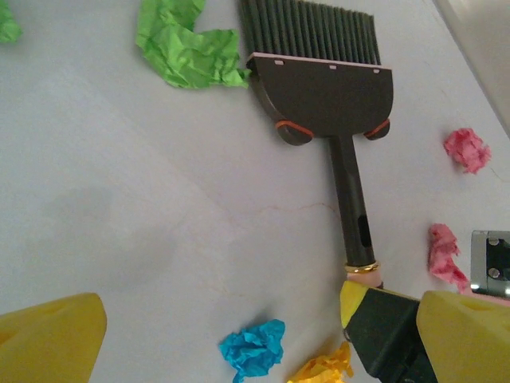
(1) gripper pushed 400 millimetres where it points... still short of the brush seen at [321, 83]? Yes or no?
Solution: no
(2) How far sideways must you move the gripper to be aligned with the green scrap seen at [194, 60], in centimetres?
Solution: left by 4.3 centimetres
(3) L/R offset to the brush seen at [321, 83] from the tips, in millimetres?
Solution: right by 51 millimetres
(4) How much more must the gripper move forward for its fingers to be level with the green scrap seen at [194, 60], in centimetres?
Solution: around 15.5 centimetres
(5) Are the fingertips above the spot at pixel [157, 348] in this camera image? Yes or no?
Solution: yes
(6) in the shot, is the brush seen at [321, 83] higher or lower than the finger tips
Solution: higher
